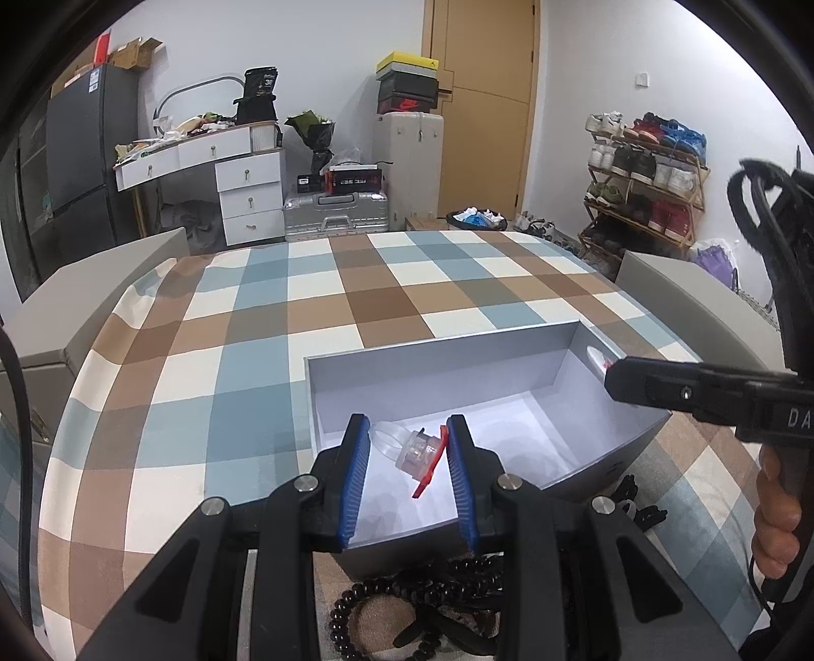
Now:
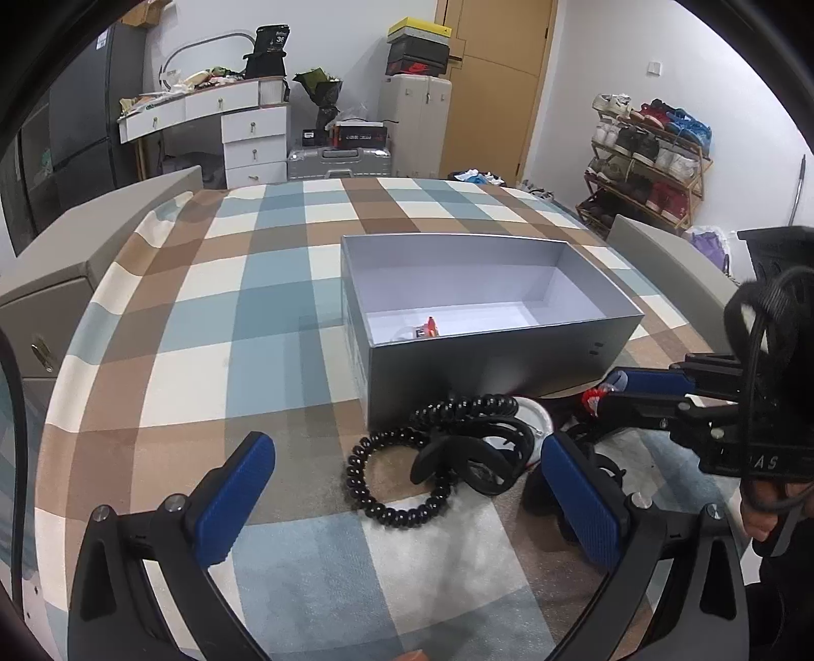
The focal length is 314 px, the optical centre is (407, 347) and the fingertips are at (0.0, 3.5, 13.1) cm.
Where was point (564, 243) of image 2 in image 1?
[577, 322]
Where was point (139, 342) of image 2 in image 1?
[117, 452]
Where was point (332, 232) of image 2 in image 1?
[315, 313]
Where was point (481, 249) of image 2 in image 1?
[477, 345]
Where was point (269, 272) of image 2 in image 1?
[244, 370]
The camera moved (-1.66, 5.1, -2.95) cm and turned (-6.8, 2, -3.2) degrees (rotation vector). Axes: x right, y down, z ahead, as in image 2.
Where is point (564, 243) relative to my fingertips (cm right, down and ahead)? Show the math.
Same point in image 1: (577, 322)
Lens distortion: too large to triangulate
Estimated depth ≈ 22.4 cm
Right of the camera ≈ 12.9 cm
Down from the camera ≈ -8.5 cm
Offset = (right, down, depth) − fingertips = (12.9, -8.5, 22.4) − (0.0, 3.5, 13.1) = (12.9, -12.0, 9.3) cm
Between the fingers? no
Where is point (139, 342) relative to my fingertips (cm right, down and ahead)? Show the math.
Same point in image 1: (117, 452)
Lens distortion: too large to triangulate
Estimated depth ≈ 17.7 cm
Right of the camera ≈ -20.7 cm
Down from the camera ≈ -0.4 cm
Offset = (right, down, depth) − fingertips = (-20.7, -0.4, 17.7) − (0.0, 3.5, 13.1) = (-20.7, -3.9, 4.6) cm
Between the fingers? no
